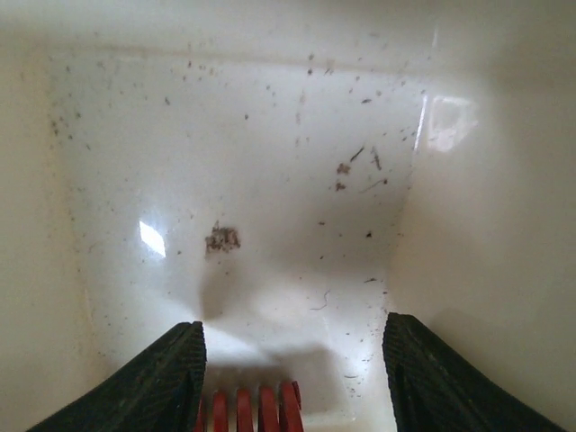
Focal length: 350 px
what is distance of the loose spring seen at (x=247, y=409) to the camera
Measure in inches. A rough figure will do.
That's 4 in.
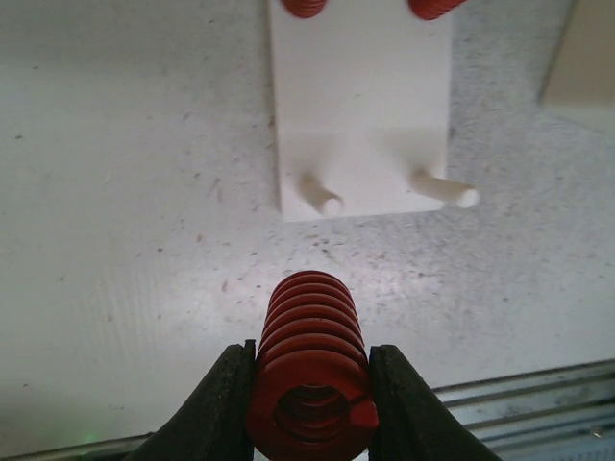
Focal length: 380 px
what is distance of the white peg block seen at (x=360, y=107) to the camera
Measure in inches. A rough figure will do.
That's 10 in.
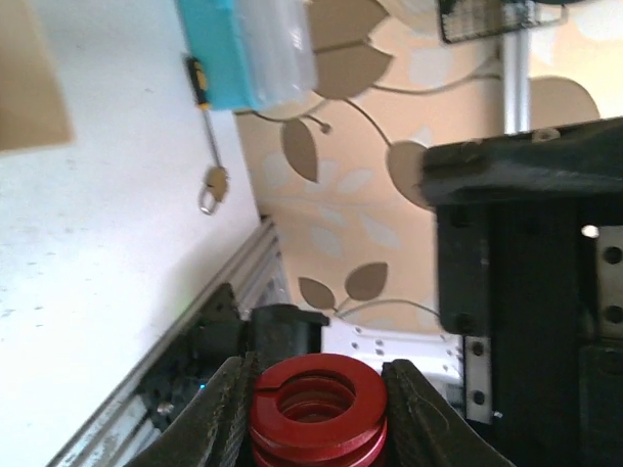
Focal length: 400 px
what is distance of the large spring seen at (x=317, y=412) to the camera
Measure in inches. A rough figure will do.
That's 4 in.
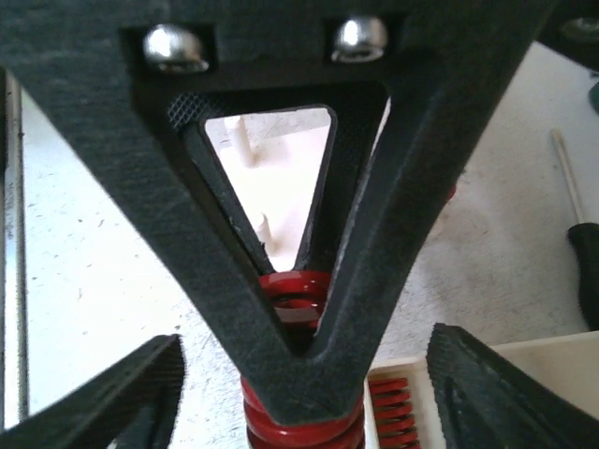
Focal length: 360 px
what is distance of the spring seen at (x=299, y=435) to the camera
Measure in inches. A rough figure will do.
That's 3 in.
